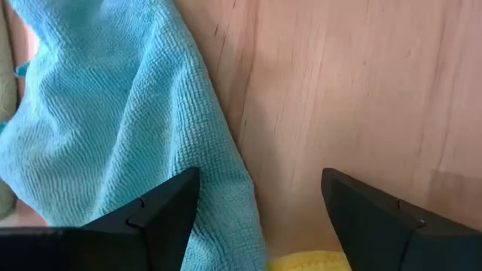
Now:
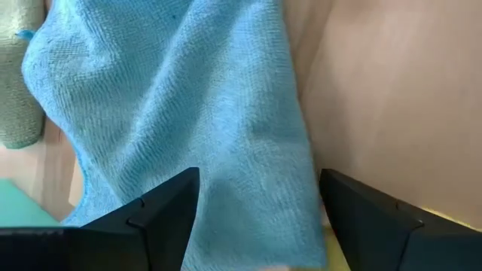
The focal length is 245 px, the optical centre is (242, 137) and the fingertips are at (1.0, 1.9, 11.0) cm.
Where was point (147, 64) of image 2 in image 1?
[105, 135]
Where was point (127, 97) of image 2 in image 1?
[91, 167]
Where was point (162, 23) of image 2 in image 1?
[115, 98]
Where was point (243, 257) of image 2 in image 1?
out of view
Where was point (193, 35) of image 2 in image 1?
[137, 103]
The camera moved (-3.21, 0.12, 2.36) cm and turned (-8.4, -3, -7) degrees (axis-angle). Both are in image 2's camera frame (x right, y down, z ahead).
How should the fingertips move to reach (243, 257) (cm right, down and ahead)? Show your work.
Match in image 1: out of view, so can't triangulate
Depth ~ 10.1 cm
Right of the camera = (x - centre x) * depth / focal length = (243 - 242) * 10.1 / 245 = 0.0 cm
Down from the camera = (y - centre y) * depth / focal length = (257 - 137) * 10.1 / 245 = 4.9 cm
Offset = (right, down, depth) - fingertips = (0.0, 4.9, 10.1) - (1.0, 1.9, 11.0) = (-1.0, 3.0, -0.9) cm
Would closing now pinch that exact spot? no
